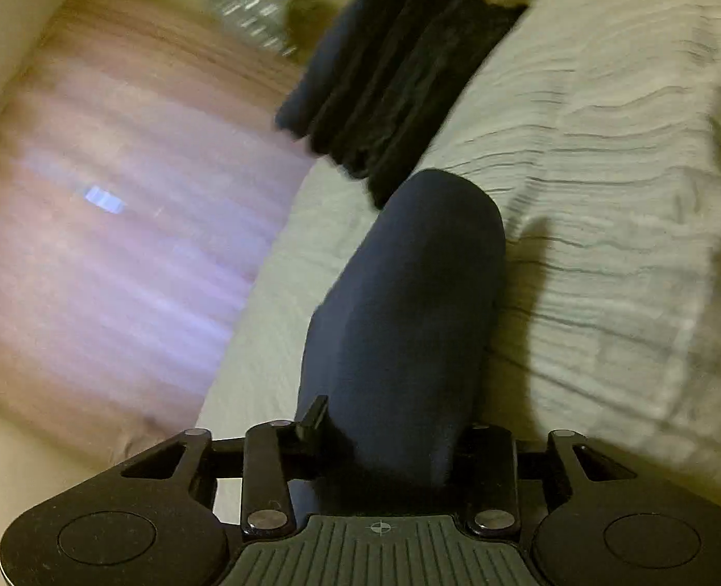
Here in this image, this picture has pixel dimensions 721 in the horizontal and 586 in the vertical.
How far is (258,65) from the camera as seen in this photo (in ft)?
5.763

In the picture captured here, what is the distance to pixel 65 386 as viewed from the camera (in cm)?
167.2

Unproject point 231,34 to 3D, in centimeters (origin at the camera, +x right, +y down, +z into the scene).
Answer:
(-69.1, -136.7, 167.2)

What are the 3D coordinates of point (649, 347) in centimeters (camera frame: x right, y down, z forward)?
(12.6, 2.2, 13.6)

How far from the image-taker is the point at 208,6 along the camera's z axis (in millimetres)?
1561

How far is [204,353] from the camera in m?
1.952

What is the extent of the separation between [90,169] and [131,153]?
24.6cm

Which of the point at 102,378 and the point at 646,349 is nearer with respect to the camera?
the point at 646,349

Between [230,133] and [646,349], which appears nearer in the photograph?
[646,349]

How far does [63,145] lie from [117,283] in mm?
838

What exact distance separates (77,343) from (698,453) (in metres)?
2.304

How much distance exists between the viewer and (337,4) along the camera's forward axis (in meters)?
1.576

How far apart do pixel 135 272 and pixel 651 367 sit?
2105mm

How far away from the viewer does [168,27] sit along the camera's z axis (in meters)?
1.567

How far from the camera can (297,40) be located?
1.737m

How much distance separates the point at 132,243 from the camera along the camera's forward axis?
1.768 metres

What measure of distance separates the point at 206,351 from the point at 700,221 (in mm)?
2098

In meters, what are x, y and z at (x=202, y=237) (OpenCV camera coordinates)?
(-0.808, -0.286, 1.886)

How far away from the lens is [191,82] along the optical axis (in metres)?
1.686

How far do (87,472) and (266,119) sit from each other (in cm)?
216.7
